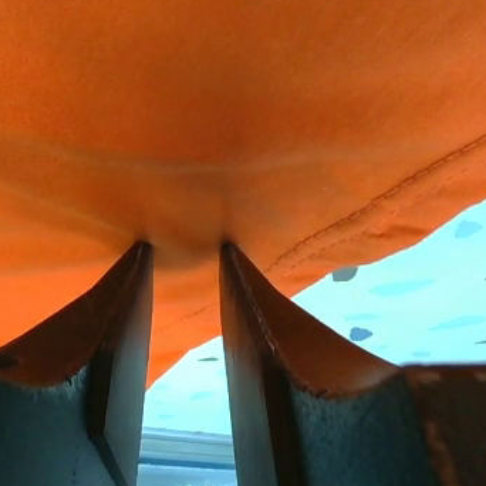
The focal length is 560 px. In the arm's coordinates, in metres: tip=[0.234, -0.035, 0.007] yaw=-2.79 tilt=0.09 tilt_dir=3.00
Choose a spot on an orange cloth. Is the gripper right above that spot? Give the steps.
Orange cloth: pixel (17, 56)
Going straight down, the gripper lands at: (183, 251)
Gap right in the picture ≈ -0.027 m
Gap up in the picture ≈ 0.069 m
Picture right, in the arm's axes = (cos(yaw), sin(yaw)) = (cos(-2.79), sin(-2.79)) = (-0.939, -0.344)
Picture up, in the arm's axes = (-sin(yaw), cos(yaw)) = (0.344, -0.939)
Move = gap right · picture right + gap up · picture up = -0.027 · (-0.939, -0.344) + 0.069 · (0.344, -0.939) = (0.049, -0.056) m
Goal = tip + move = (0.234, -0.035) + (0.049, -0.056) = (0.283, -0.091) m
Distance to move = √(0.049² + (-0.056)²) = 0.074 m
Lined up (within 0.02 m)? 0.074 ≥ 0.02, so no
